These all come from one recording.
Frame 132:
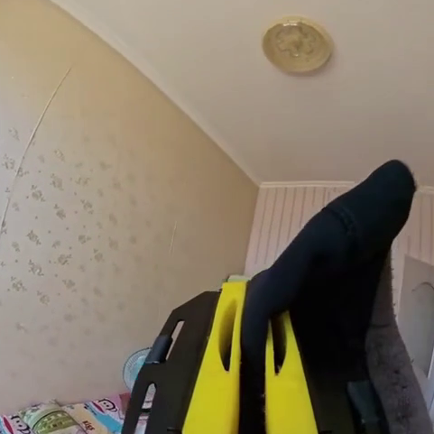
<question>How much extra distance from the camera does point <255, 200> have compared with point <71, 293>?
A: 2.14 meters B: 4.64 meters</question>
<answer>A</answer>
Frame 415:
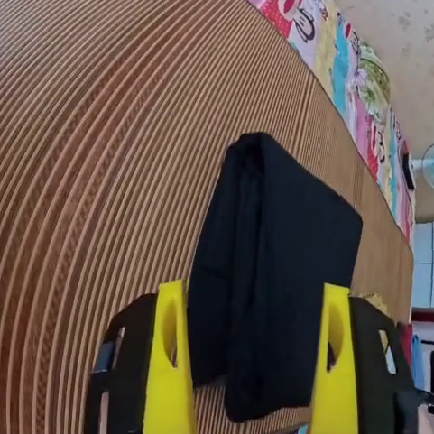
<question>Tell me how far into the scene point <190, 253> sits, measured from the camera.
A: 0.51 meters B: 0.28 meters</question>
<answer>B</answer>
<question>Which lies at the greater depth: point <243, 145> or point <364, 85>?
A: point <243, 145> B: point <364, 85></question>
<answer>B</answer>
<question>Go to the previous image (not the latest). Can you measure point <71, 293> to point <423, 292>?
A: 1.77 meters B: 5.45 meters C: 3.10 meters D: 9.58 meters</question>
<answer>C</answer>
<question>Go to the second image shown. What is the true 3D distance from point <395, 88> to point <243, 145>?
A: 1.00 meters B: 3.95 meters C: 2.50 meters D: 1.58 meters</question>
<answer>D</answer>
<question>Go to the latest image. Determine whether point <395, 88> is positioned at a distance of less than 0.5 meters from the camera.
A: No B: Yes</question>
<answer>A</answer>
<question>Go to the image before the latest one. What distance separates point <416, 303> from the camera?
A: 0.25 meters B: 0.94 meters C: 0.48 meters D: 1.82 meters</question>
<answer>D</answer>
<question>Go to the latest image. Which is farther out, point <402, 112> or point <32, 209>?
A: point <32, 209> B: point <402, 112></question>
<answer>B</answer>
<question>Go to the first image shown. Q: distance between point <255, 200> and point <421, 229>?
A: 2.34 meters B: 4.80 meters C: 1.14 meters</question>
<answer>A</answer>
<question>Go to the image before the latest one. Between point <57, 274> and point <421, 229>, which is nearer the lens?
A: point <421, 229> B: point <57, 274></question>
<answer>B</answer>
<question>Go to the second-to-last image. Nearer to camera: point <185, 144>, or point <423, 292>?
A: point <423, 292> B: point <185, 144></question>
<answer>A</answer>
